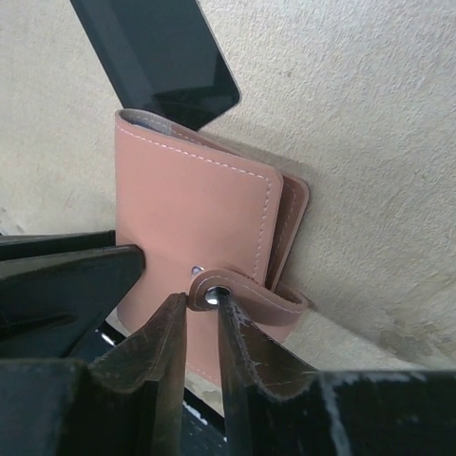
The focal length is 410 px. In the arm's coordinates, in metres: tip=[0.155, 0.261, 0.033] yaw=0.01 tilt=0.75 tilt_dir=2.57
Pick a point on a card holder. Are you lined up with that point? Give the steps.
Card holder: at (210, 206)
Spot straight below the gripper: (205, 304)
Offset right in the image: about -0.005 m
Offset up in the image: about 0.034 m
Image right, in the arm's axes = (cos(yaw), sin(yaw)) = (cos(0.01), sin(0.01)) = (1.000, 0.010)
Image up, in the arm's axes = (-sin(yaw), cos(yaw)) = (-0.010, 1.000)
Move = offset right * image right + offset up * image up = -0.005 * (1.000, 0.010) + 0.034 * (-0.010, 1.000) = (-0.005, 0.034) m
Target = tip + move = (0.155, 0.261) + (-0.005, 0.034) = (0.150, 0.295) m
Length of the move = sqrt((-0.005)^2 + 0.034^2) = 0.034 m
Lined up (within 0.02 m)? 0.034 >= 0.02, so no
